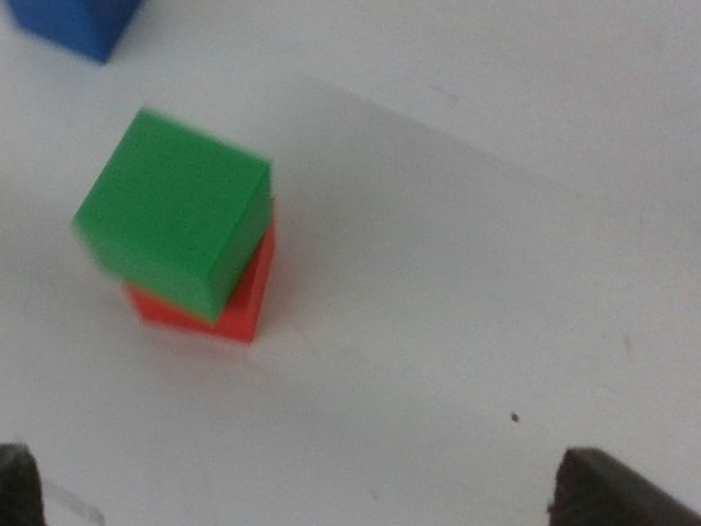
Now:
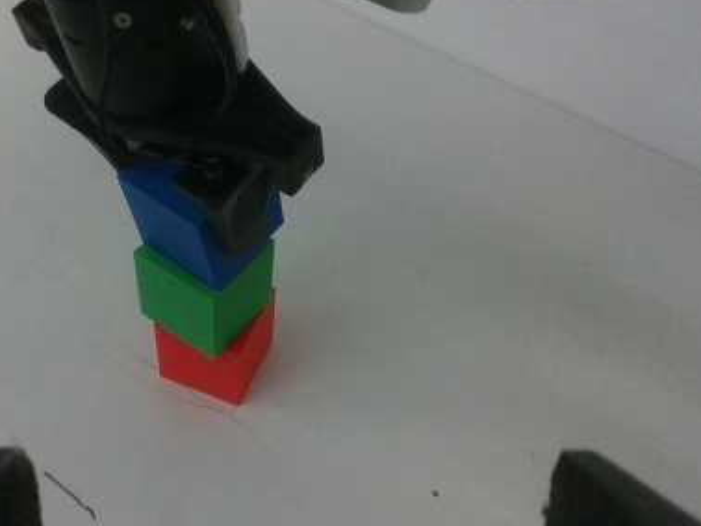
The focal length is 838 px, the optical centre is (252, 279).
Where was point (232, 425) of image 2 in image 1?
[248, 371]
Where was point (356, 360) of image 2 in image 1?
[390, 251]
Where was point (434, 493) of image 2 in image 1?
[514, 417]
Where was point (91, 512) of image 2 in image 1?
[97, 512]
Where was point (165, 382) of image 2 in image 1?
[150, 329]
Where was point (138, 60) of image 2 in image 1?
moved
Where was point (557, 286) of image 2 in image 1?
[634, 92]
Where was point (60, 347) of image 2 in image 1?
[6, 301]
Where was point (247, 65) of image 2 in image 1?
moved
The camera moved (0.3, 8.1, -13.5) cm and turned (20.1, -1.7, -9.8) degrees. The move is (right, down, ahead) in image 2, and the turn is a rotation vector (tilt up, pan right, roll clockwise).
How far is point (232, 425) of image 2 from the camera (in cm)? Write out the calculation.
Match in image 1: (248, 371)
Lens distortion: small
Corrected for the turn = (248, 371) rotated by (-20.1, 1.7, 9.8) degrees = (229, 693)
Shift in y = 693 - 425 = 268 px
Pixels from centre = 693 - 279 = 414 px
Depth = (focal length * move down - pixels from centre * move ahead) / shift = (838 * 8.1 - 414 * (-13.5)) / 268 = (6787.8 - (-5589)) / 268 = 12376.8 / 268 = 46.2 cm
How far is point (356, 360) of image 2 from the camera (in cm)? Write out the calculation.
Match in image 1: (390, 251)
Lens distortion: small
Corrected for the turn = (390, 251) rotated by (-20.1, 1.7, 9.8) degrees = (401, 582)
Shift in y = 582 - 360 = 222 px
Pixels from centre = 582 - 279 = 303 px
Depth = (focal length * move down - pixels from centre * move ahead) / shift = (838 * 8.1 - 303 * (-13.5)) / 222 = (6787.8 - (-4090.5)) / 222 = 10878.3 / 222 = 49.0 cm
